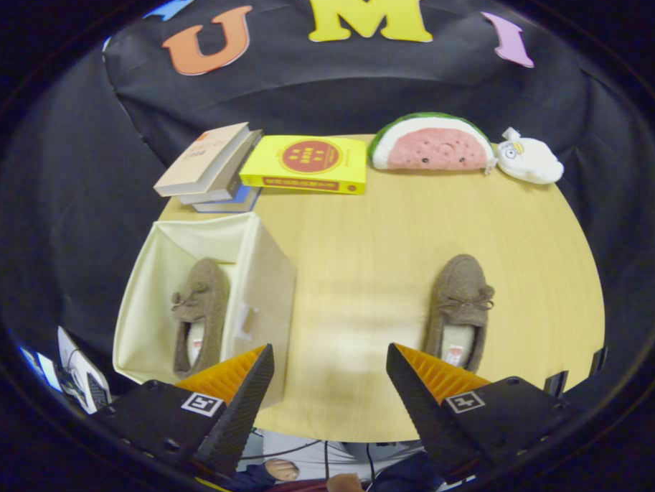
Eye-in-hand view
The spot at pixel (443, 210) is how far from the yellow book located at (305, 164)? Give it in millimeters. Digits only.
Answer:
308
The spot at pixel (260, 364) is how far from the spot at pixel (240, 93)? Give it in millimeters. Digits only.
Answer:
845
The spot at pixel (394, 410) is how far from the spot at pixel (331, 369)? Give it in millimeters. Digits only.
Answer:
120
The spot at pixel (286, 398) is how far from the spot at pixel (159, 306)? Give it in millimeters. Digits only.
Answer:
250
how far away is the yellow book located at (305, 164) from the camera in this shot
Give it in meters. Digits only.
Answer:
0.466
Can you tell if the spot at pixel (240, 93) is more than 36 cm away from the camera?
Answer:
Yep.
